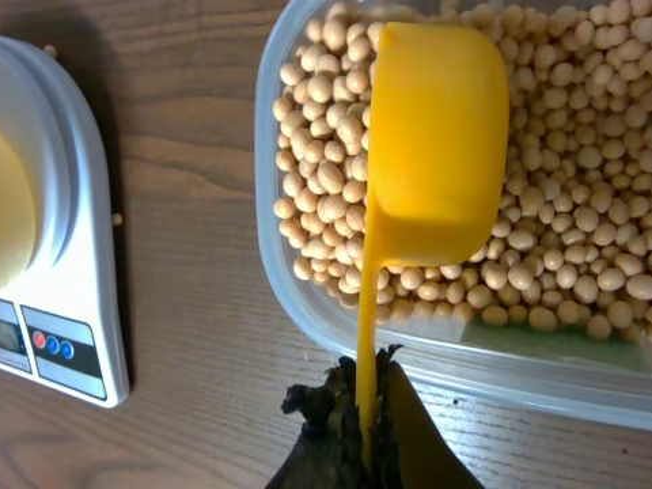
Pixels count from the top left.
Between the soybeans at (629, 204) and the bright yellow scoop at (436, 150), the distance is 7.2 centimeters.
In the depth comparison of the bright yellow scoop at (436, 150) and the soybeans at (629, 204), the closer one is the bright yellow scoop.
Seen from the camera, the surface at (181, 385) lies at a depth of 27.4 centimeters.
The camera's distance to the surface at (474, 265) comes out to 13.2 centimeters.
